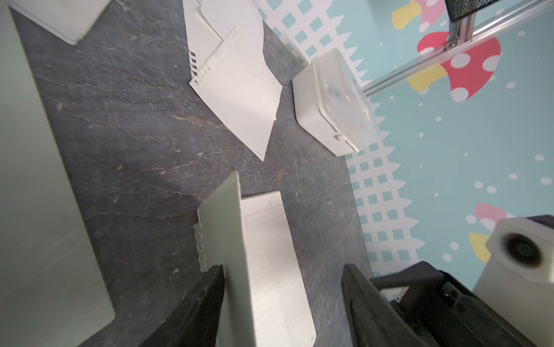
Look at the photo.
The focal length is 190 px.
the large lined page near x=283, y=322 offset from the fingertips along pointing direction = 8.1 centimeters
hand lateral shift for the large lined page near x=283, y=322 = right: 0.6 centimeters
Image up/down needed from the gripper's centerline for the large lined page near x=283, y=322 = down
